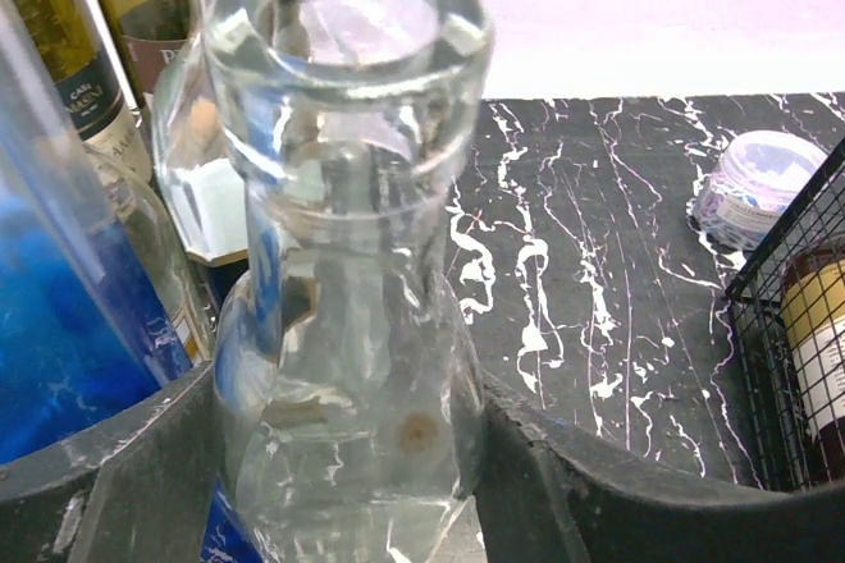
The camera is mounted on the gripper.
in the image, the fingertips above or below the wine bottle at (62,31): Below.
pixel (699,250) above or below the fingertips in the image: Above.
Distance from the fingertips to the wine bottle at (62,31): 0.214m.
